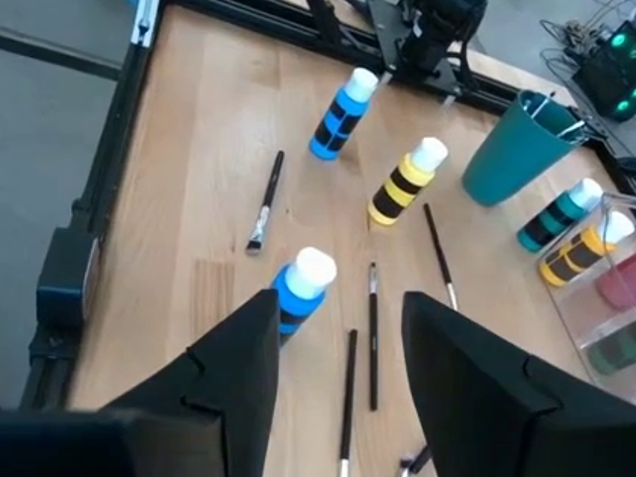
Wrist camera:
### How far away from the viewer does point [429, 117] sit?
approximately 680 millimeters

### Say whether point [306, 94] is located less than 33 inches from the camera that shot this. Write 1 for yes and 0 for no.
1

